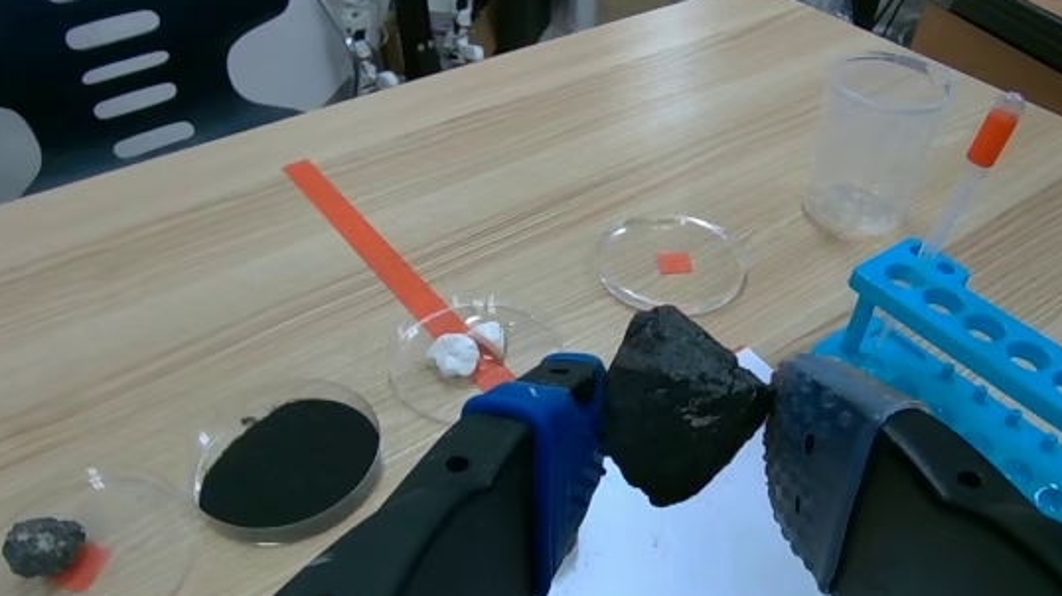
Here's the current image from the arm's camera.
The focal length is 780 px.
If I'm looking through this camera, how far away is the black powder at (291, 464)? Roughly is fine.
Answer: 365 millimeters.
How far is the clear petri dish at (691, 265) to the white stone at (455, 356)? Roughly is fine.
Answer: 167 millimeters.
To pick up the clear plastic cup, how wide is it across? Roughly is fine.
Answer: 67 millimeters.
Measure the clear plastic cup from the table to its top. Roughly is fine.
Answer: 94 millimeters.
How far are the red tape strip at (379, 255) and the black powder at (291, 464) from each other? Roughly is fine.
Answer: 165 millimeters.
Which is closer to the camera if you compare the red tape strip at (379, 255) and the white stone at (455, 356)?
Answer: The white stone.
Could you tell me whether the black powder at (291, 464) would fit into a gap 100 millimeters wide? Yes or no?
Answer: Yes.
